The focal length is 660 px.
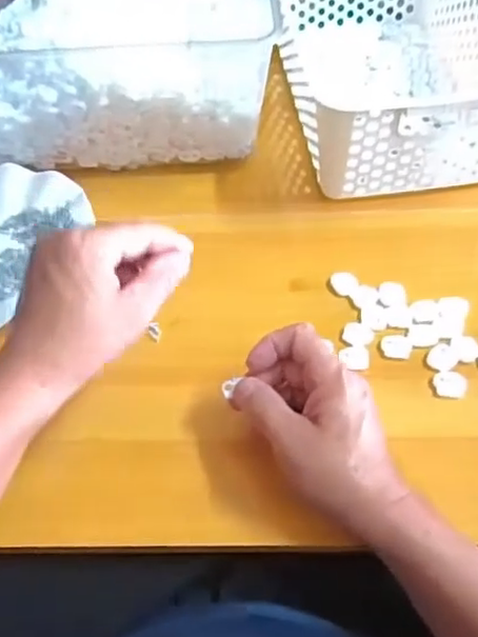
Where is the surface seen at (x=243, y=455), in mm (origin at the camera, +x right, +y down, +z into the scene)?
(3, 96, 464)

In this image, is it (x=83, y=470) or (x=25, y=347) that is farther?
(x=83, y=470)

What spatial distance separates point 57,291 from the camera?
0.36 meters

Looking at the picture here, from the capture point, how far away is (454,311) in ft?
1.71

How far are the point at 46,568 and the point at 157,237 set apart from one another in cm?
23.5

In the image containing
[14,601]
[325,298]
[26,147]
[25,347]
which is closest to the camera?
[25,347]

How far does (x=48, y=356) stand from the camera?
0.36 m

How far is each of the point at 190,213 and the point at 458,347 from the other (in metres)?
0.27

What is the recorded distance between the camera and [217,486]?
45.4 cm

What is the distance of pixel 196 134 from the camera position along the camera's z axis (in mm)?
602

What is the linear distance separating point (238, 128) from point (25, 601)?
41.7 centimetres

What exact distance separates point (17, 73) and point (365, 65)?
363 millimetres

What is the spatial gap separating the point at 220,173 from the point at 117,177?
98 millimetres

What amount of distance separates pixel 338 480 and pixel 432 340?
169 mm

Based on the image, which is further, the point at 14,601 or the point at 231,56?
the point at 231,56

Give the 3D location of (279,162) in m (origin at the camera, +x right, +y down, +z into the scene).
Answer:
(0.038, -0.149, 0.637)

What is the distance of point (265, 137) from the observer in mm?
658

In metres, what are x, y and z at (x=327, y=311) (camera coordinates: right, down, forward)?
(0.071, -0.006, 0.533)

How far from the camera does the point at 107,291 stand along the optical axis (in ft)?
1.24

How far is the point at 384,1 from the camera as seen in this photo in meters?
0.75

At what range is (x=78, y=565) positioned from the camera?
0.45 metres

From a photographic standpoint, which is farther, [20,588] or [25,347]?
[20,588]

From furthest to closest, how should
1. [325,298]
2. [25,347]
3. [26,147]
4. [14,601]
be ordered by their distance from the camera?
[26,147] > [325,298] > [14,601] > [25,347]
